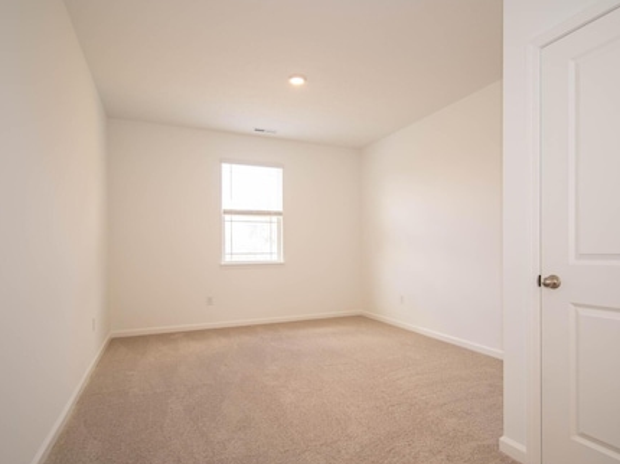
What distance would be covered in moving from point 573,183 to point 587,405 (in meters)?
0.97

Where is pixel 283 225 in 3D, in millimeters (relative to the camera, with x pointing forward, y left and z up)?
(5506, 378, 72)

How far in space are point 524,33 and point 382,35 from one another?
4.21ft

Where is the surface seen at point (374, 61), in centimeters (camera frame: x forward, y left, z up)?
(321, -58, 148)

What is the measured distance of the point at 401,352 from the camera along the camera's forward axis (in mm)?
3655

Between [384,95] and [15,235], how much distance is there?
3449 millimetres

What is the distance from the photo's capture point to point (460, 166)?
4.02 meters

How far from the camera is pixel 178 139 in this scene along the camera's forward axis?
503 centimetres

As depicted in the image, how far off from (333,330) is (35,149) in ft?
12.3

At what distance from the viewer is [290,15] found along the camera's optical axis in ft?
8.59

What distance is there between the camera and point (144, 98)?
4114 mm

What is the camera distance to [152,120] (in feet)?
15.9

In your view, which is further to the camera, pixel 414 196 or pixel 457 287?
pixel 414 196

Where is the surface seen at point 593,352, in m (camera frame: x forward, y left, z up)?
(1.42, -1.21, -0.52)

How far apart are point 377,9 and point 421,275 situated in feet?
10.2

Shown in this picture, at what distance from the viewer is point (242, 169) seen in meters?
5.39

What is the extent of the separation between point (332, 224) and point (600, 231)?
14.5 ft

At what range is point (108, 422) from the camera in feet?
7.42

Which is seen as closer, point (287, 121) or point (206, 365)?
point (206, 365)

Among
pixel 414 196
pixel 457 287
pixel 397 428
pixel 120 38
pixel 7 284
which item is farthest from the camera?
pixel 414 196

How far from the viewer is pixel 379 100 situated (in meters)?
4.05

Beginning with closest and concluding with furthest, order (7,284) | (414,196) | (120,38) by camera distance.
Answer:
(7,284) < (120,38) < (414,196)

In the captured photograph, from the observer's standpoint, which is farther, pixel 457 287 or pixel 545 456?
pixel 457 287
